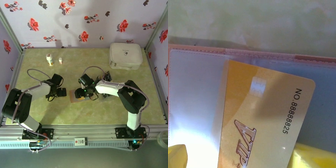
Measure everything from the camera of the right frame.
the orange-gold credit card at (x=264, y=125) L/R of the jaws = right
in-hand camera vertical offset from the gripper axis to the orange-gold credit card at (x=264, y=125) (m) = 0.020 up
